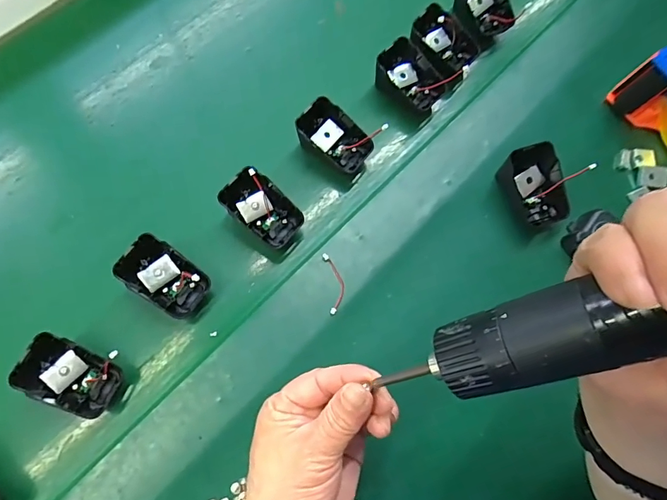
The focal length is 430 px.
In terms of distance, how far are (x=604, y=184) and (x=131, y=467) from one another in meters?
0.484

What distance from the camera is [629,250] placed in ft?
0.480

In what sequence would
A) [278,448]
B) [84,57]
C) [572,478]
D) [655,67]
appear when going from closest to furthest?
[278,448], [572,478], [655,67], [84,57]

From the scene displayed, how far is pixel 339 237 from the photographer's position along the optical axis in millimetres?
383

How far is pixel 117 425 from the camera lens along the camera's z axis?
0.326 meters

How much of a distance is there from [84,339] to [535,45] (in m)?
0.528

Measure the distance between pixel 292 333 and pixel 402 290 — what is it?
10.0cm

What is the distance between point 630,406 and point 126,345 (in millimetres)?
347

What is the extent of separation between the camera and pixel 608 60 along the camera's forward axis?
1.556 ft

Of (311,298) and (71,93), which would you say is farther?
(71,93)

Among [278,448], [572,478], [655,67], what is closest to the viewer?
[278,448]

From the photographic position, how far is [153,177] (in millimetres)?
503

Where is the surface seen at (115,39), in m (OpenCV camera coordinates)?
(-0.234, -0.226, 0.453)

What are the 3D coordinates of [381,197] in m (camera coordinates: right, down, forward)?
(0.044, -0.049, 0.398)

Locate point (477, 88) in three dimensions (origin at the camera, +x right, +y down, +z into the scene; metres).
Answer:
(0.148, -0.167, 0.450)

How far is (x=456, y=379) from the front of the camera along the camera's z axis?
0.184 metres

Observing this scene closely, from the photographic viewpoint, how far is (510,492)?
0.323m

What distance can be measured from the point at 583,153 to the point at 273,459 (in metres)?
0.392

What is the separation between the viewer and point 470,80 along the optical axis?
44.9 cm

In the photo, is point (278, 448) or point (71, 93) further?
point (71, 93)

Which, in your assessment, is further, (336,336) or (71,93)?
(71,93)

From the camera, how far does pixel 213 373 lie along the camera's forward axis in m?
0.341

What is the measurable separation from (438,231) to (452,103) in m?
0.146
